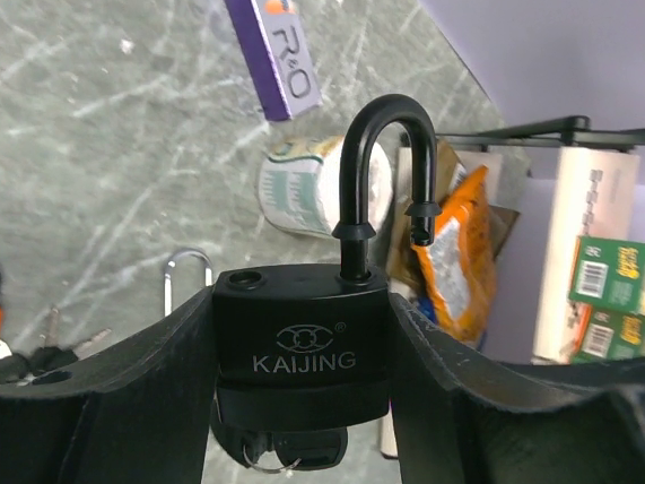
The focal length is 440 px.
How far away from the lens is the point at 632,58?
1.851 ft

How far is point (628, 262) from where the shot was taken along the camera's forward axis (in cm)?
43.9

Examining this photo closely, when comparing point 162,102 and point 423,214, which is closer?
point 423,214

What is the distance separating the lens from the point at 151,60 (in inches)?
14.08

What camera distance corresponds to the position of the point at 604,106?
2.188ft

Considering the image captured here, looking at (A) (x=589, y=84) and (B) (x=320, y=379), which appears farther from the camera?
(A) (x=589, y=84)

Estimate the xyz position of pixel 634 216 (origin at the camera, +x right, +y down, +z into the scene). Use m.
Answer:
(0.573, -0.047, 0.802)

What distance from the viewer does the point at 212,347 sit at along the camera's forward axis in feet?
0.41

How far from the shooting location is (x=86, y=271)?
1.142 ft

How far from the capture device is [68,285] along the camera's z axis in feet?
1.12

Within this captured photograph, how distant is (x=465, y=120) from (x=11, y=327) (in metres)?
0.65

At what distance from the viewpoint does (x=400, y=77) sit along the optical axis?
0.58 m

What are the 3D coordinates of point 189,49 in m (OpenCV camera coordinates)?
(-0.114, -0.165, 0.378)

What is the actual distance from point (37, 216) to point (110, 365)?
0.966 feet

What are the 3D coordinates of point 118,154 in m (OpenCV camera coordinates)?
(-0.163, -0.070, 0.351)

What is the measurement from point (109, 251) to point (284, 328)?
0.28 m

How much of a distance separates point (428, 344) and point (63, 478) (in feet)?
0.22

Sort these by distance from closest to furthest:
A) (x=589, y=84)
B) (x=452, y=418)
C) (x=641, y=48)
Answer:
1. (x=452, y=418)
2. (x=641, y=48)
3. (x=589, y=84)

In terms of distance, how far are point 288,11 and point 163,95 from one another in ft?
0.44

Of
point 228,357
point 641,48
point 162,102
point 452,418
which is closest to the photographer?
point 452,418

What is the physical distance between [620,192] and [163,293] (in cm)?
57.1

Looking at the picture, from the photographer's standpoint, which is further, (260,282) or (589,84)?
(589,84)

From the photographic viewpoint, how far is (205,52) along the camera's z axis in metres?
0.39
